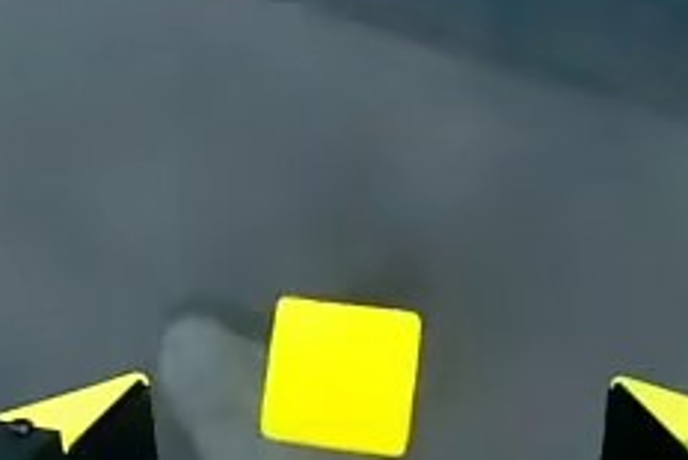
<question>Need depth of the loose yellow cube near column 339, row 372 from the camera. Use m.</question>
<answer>It's 0.122 meters away.</answer>
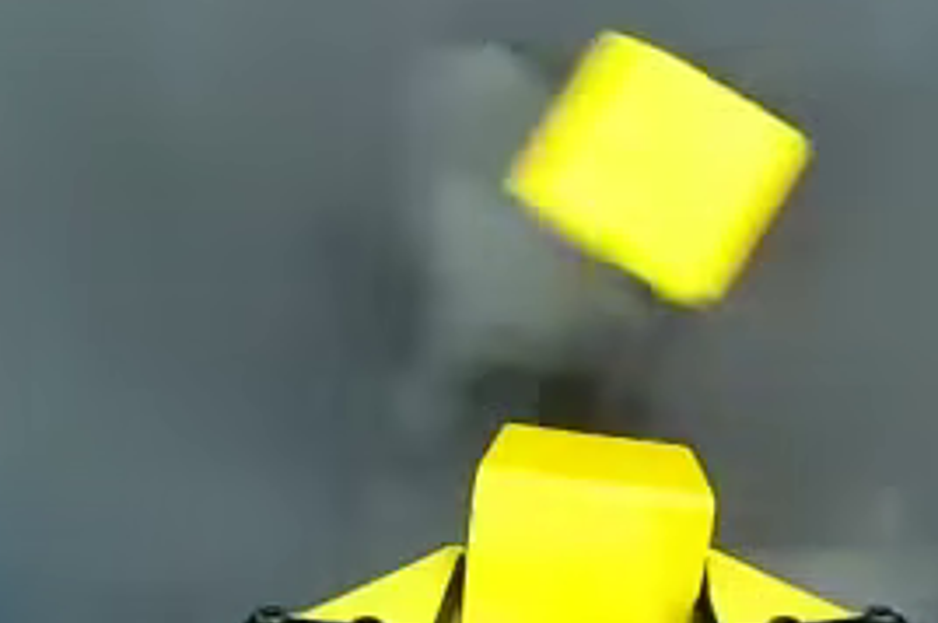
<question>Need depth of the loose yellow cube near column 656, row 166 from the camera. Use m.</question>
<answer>It's 0.107 meters away.</answer>
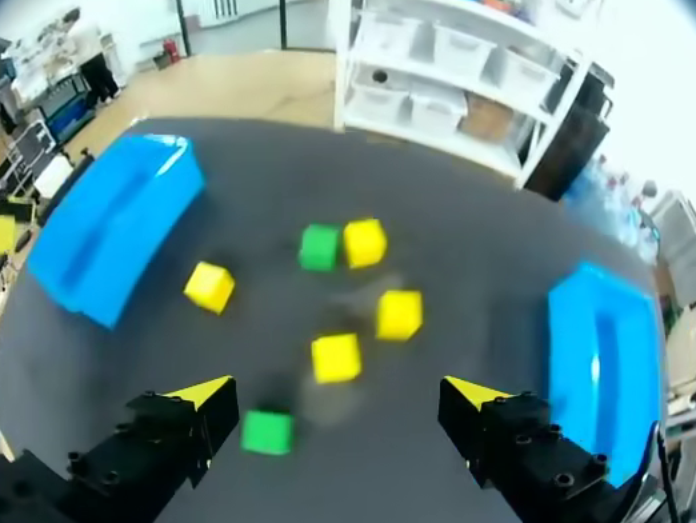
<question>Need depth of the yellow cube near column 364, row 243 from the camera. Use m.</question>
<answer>It's 0.250 meters away.</answer>
